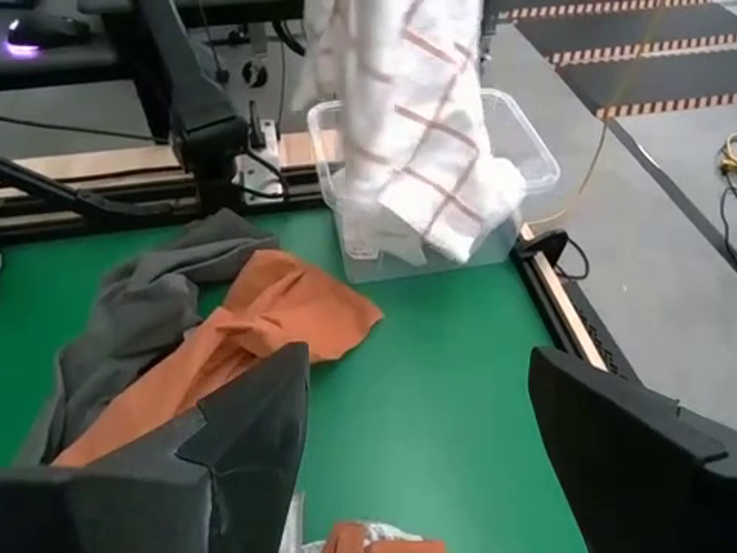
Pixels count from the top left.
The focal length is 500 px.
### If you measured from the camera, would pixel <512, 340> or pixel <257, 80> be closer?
pixel <512, 340>

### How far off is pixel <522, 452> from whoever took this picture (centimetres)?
about 48.2 cm

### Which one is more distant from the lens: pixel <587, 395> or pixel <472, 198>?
pixel <472, 198>

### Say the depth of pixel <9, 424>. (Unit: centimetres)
about 48.3 cm

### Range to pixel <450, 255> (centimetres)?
about 53.0 cm

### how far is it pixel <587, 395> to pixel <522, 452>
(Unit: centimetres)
about 44.1 cm

